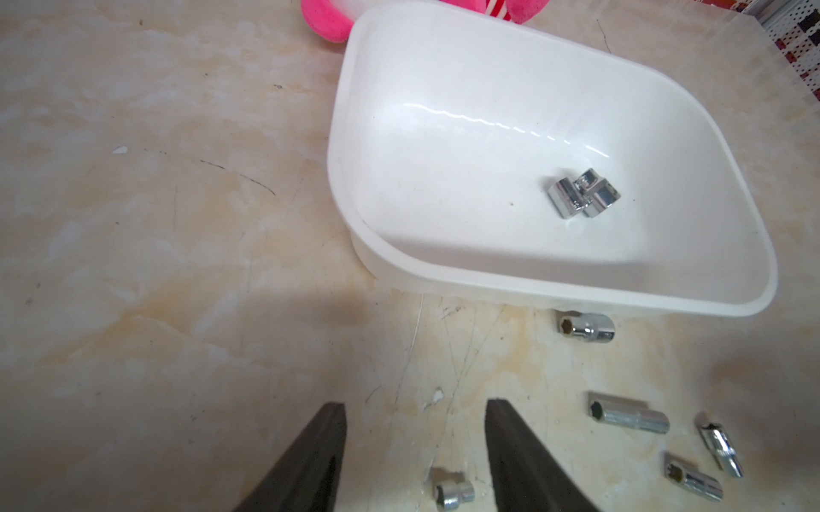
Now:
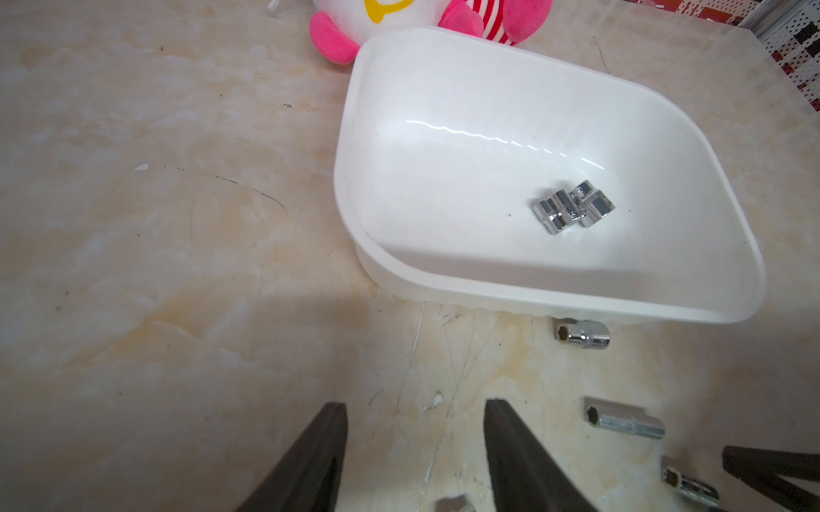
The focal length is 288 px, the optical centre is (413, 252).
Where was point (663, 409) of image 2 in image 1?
[667, 403]
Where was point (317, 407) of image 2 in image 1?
[315, 406]
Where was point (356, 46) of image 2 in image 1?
[351, 22]
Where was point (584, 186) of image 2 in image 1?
[589, 174]
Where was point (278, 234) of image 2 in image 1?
[268, 223]
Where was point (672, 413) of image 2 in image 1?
[676, 407]
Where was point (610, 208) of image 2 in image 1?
[616, 197]
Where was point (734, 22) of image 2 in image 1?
[738, 8]
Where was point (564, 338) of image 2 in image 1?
[568, 331]
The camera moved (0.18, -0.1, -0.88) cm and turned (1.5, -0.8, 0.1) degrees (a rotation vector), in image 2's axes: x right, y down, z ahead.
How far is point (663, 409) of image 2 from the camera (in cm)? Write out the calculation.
In image 1: (667, 403)
Lens distortion: small, but non-square pixels can throw off triangulation
Depth ≈ 19.2 cm
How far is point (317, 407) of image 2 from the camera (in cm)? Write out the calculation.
In image 1: (315, 406)
Lens distortion: small, but non-square pixels can throw off triangulation
Depth ≈ 15.1 cm
